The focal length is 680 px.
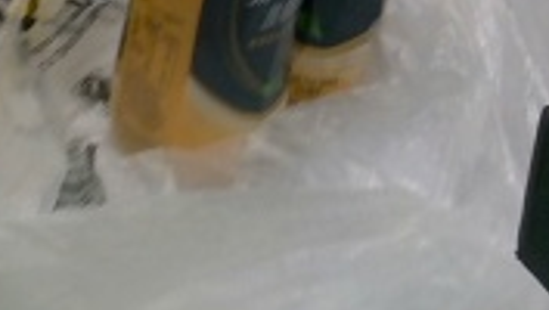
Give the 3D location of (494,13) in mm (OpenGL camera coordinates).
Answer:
(103, 68, -335)

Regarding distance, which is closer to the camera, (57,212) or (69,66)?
(57,212)

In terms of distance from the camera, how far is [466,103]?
287 mm

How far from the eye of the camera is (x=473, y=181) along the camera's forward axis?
0.260 metres

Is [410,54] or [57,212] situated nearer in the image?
[57,212]

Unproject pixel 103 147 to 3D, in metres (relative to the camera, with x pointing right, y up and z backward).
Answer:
(-0.057, 0.002, -0.220)

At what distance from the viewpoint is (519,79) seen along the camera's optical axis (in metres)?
0.305

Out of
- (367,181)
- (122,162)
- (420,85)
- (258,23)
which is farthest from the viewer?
(420,85)

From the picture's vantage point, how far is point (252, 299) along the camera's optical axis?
0.684 ft

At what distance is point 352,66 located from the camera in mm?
259

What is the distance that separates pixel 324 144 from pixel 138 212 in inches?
3.02

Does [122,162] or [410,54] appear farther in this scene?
[410,54]

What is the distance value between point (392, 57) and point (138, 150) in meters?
0.131

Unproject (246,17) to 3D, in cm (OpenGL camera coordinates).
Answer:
(-0.8, 3.7, -18.1)

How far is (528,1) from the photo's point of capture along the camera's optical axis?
347mm

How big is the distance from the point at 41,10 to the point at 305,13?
0.328 feet

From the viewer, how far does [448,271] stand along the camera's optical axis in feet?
0.757

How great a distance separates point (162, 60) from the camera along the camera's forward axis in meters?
0.191

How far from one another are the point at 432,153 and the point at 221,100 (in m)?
0.099

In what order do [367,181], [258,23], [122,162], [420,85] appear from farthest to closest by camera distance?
1. [420,85]
2. [367,181]
3. [122,162]
4. [258,23]

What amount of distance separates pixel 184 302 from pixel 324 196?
65 mm

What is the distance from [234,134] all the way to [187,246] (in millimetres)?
38

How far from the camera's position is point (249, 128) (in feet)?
0.706
